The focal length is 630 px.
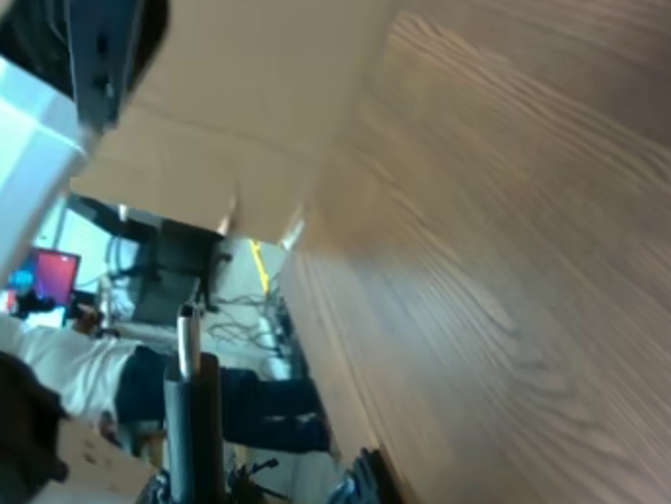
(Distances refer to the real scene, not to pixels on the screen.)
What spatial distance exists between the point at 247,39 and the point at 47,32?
1.960ft

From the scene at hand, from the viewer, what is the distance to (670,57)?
0.46 metres

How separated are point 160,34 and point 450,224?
1.354 feet

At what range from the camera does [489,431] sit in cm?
51.0

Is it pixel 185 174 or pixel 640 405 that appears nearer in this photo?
pixel 640 405

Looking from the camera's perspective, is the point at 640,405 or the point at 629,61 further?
the point at 629,61

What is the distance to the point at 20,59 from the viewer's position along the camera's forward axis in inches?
9.14

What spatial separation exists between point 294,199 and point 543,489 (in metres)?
0.55

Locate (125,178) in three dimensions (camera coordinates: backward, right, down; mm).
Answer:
(-818, -282, -100)

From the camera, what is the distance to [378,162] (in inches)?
30.07

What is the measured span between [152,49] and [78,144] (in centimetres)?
5.0

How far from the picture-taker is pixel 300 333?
0.84m

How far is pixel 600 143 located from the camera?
19.42 inches

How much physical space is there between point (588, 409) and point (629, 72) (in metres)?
0.24

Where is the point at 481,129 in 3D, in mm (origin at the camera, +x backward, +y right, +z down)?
(-613, 129, -111)

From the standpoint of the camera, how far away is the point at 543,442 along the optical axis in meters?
0.46

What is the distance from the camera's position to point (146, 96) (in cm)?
78.5

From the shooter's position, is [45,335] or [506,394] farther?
[45,335]

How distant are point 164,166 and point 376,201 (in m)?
0.29

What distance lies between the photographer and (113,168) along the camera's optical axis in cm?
80.8

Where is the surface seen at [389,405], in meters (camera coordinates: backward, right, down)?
(-0.626, 0.050, 0.149)

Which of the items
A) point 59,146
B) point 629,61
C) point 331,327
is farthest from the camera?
point 331,327

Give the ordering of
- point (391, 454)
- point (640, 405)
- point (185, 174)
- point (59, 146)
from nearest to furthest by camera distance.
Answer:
point (59, 146)
point (640, 405)
point (391, 454)
point (185, 174)
